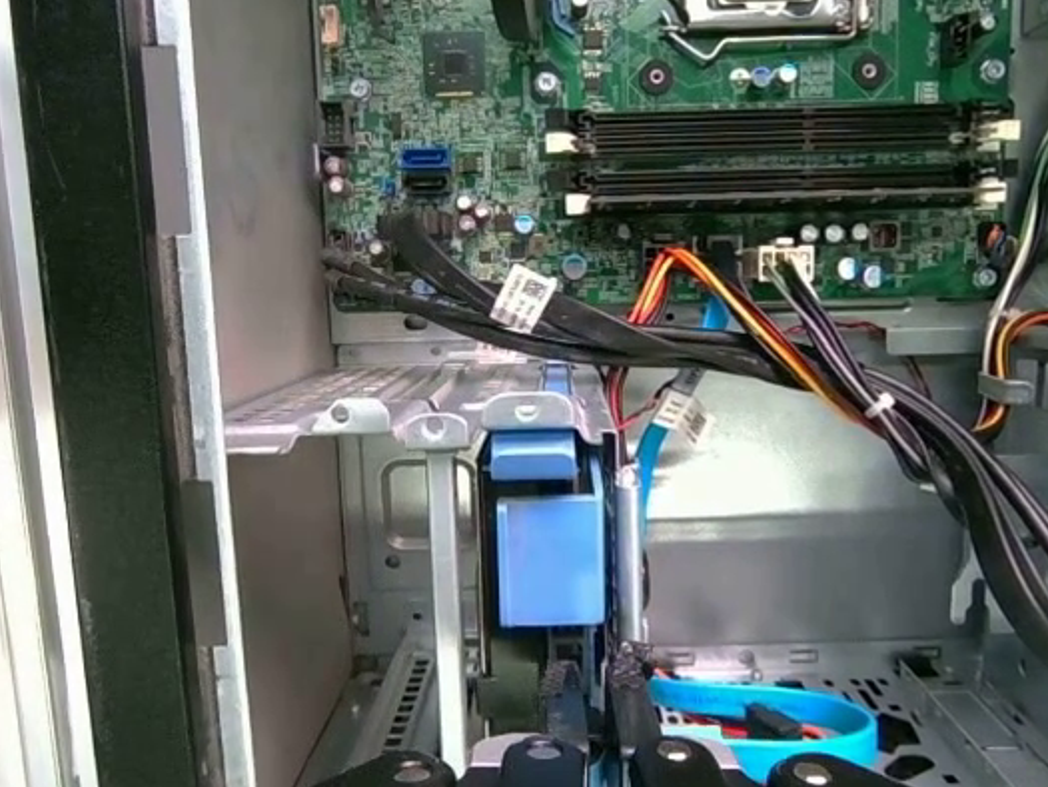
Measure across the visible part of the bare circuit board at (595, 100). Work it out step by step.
Real size ≈ 24.1 cm
Opposite edges: (322, 100), (1007, 100)
Apparent size = 1007 - 322 = 685 px
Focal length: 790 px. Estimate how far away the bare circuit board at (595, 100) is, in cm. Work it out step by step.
Distance = focal length · real size / apparent size = 790 · 24.1 / 685 = 27.8 cm
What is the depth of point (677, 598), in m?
0.321
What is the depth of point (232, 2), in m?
0.210
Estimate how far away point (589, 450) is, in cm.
16.4
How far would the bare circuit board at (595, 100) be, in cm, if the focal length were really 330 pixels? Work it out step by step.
Distance = focal length · real size / apparent size = 330 · 24.1 / 685 = 11.6 cm
